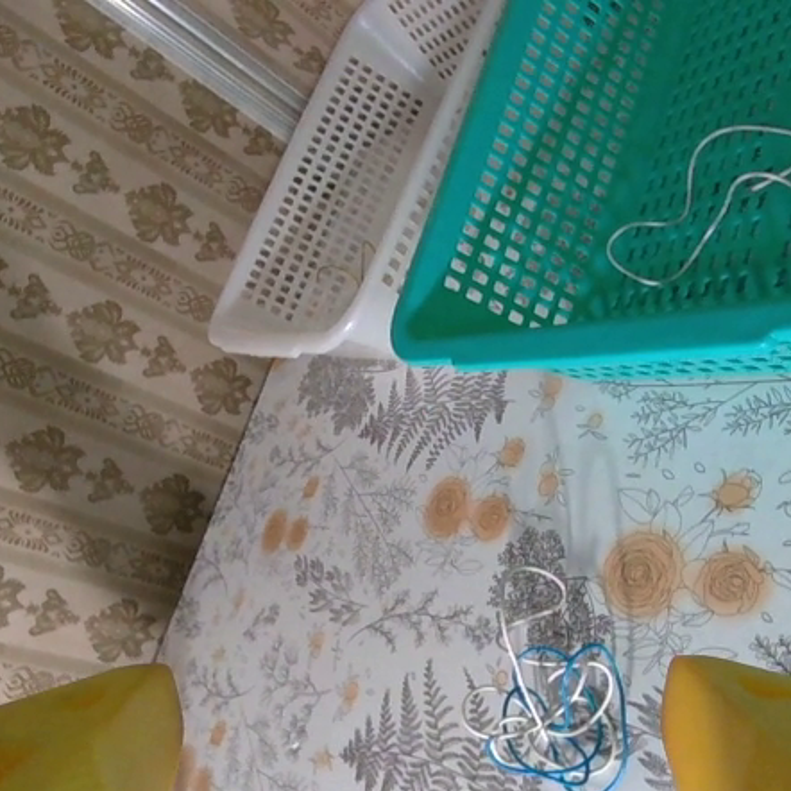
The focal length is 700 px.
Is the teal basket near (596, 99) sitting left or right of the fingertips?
right
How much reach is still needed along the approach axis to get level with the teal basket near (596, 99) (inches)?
15.0
